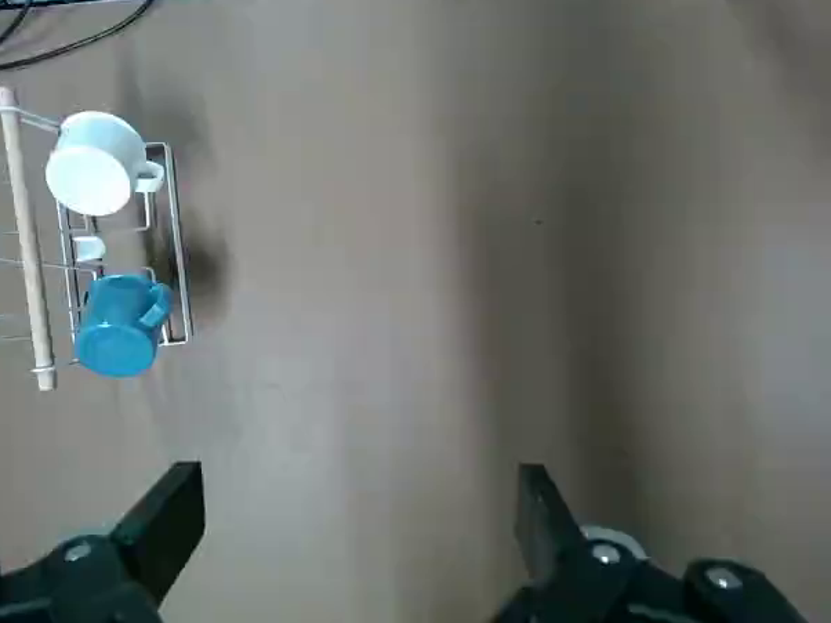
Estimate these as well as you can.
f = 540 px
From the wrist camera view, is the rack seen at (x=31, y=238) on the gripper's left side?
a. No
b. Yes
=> b.
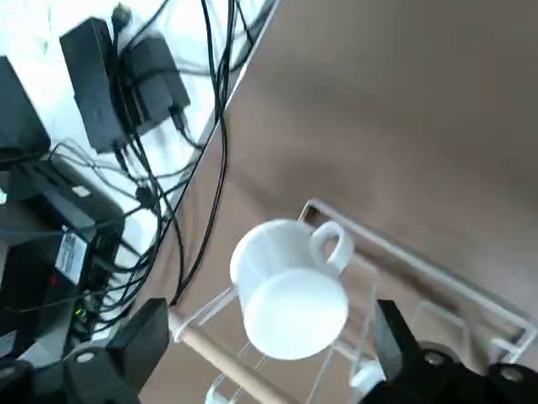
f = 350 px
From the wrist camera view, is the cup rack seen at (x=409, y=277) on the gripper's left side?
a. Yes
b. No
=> b.
